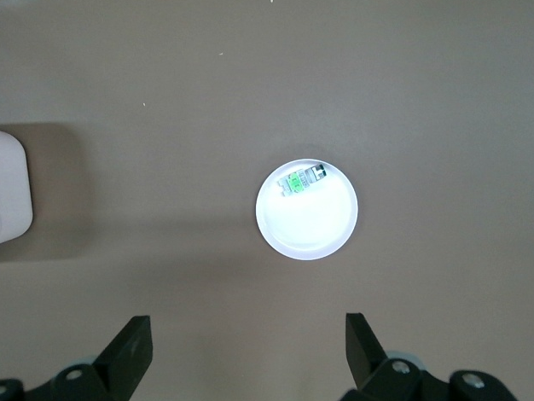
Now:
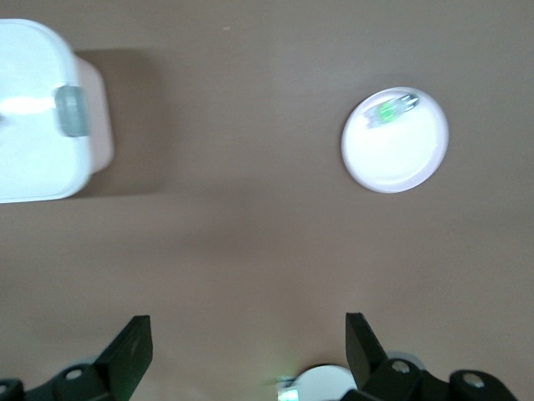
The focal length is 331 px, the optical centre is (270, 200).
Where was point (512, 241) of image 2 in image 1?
[436, 310]
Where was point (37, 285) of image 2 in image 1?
out of view
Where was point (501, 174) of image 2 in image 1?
[417, 241]
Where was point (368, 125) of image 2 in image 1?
[281, 194]
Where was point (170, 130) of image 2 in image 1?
[89, 198]
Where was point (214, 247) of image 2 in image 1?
[132, 314]
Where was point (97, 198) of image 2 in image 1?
[16, 263]
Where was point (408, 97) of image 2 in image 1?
[316, 167]
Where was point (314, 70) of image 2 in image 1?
[226, 142]
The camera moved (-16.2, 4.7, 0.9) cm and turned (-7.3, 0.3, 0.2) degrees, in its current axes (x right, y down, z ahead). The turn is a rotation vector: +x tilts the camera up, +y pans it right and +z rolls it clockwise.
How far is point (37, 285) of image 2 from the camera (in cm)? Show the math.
Match in image 1: out of view, so can't triangulate
Estimated depth ≈ 66.8 cm
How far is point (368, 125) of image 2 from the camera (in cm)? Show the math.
Match in image 1: (281, 194)
Lens distortion: small
Corrected for the turn = (281, 194) rotated by (7.3, -0.3, -0.2) degrees = (279, 151)
Disparity in x = 279 - 368 = -89 px
Pixels from centre = 279 - 270 = 9 px
Depth = (focal length * move right - pixels from centre * move ahead) / disparity = (331 * (-16.2) - 9 * 0.9) / (-89) = (-5362.2 - 8.1) / (-89) = -5370.3 / (-89) = 60.3 cm
